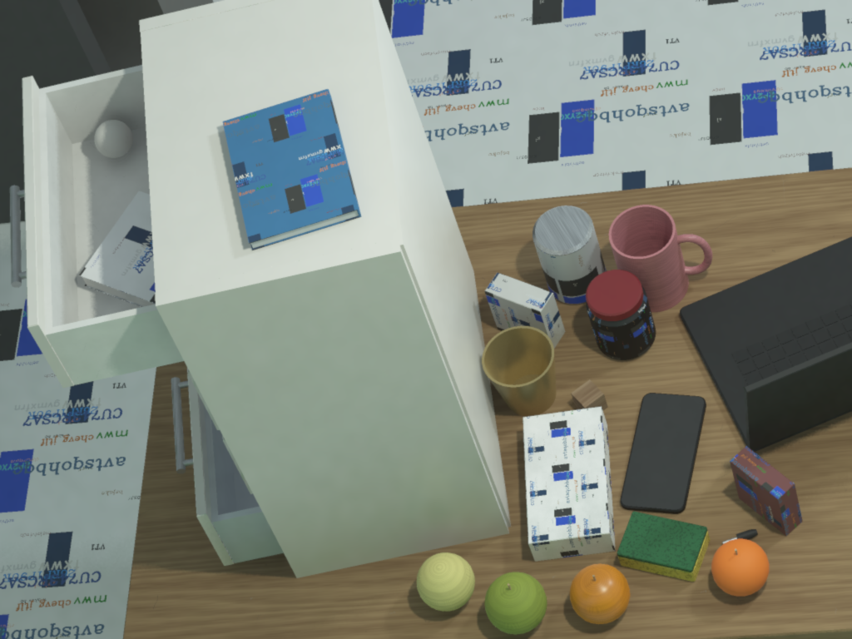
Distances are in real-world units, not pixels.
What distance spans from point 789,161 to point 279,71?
4.800 ft

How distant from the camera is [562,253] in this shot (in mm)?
3271

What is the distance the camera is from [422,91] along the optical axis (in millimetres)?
4450

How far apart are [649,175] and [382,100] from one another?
1.433 m

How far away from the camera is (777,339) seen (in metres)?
3.248

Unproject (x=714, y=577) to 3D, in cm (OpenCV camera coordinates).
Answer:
(32.1, 28.7, 305.6)

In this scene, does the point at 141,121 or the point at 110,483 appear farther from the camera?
the point at 110,483

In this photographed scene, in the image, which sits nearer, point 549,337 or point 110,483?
point 549,337

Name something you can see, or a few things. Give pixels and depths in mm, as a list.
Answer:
- box (766, 491): 3053 mm

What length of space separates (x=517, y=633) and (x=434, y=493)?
0.182 metres

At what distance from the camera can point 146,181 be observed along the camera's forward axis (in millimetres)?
3055

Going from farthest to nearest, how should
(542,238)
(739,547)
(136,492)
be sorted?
(136,492) > (542,238) > (739,547)

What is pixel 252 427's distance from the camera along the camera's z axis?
2.964 metres

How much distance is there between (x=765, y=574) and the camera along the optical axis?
9.985ft

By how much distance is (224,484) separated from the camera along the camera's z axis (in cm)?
323.1

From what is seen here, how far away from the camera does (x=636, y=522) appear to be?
10.261 ft

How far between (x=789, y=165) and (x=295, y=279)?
5.252 feet

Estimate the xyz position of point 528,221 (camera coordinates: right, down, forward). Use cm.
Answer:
(12.9, -12.3, 344.7)
